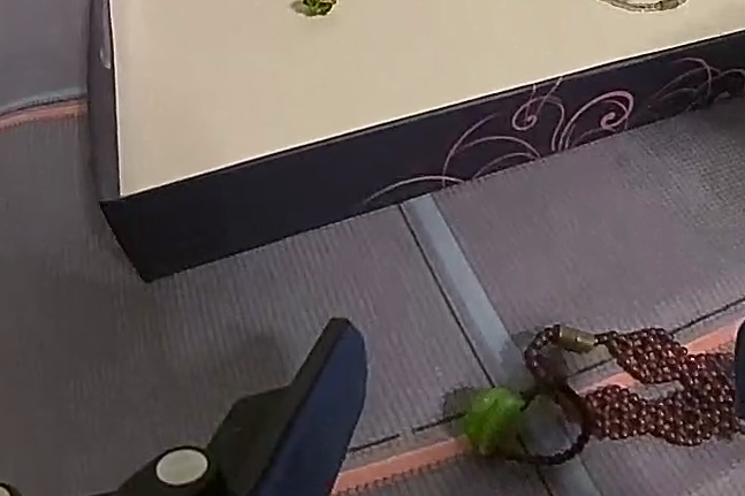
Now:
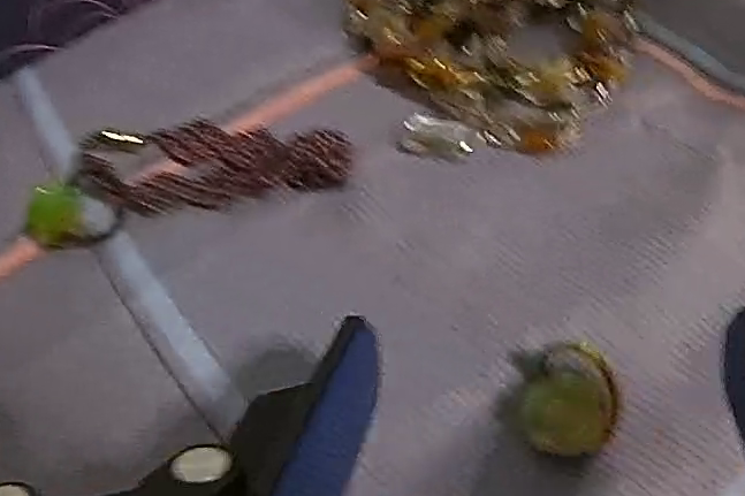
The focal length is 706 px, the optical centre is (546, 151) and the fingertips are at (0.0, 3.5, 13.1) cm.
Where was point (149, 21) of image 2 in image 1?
[573, 173]
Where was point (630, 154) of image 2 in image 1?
out of view
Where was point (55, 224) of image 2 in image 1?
[499, 439]
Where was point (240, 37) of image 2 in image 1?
[683, 222]
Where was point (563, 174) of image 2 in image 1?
out of view
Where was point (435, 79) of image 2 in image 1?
out of view
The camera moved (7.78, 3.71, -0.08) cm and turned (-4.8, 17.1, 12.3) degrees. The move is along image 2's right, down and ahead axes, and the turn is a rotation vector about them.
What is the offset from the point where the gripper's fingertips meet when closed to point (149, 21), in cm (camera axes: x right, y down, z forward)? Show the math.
Same point in image 1: (573, 173)
Lens distortion: too large to triangulate
Estimated depth ~ 20.2 cm
Right of the camera ~ -13.0 cm
Down from the camera ~ -4.2 cm
From the fingertips = (right, down, depth) - fingertips = (-13.0, -4.2, 20.2) - (0.0, 3.5, 13.1) = (-13.0, -7.7, 7.1) cm
Between the fingers? no
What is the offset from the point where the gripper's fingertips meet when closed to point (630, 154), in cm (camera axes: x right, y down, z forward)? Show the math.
Same point in image 1: out of view, so can't triangulate
Estimated depth ~ 19.2 cm
Right of the camera = (x - centre x) * depth / focal length = (630 - 546) * 19.2 / 706 = 2.3 cm
Down from the camera = (y - centre y) * depth / focal length = (154 - 151) * 19.2 / 706 = 0.1 cm
From the fingertips = (right, down, depth) - fingertips = (2.3, 0.1, 19.2) - (0.0, 3.5, 13.1) = (2.3, -3.4, 6.1) cm
Between the fingers? no
